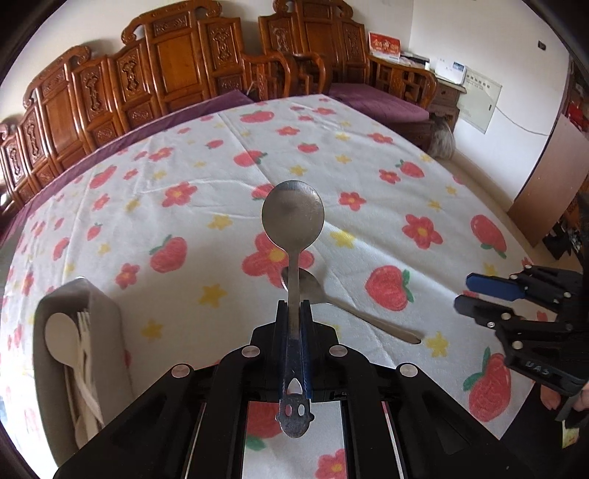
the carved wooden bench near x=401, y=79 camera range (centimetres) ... 89.8
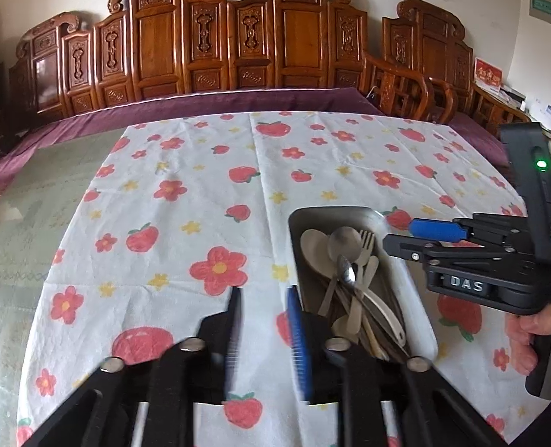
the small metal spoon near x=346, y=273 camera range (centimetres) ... 28.3
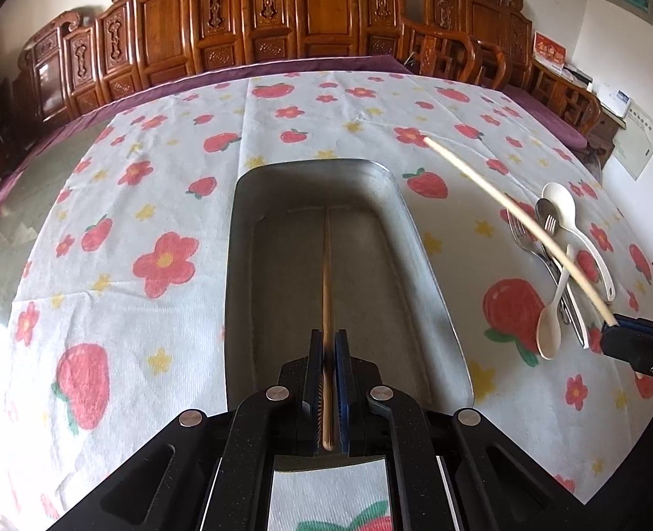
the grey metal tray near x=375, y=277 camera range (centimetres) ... 21.9
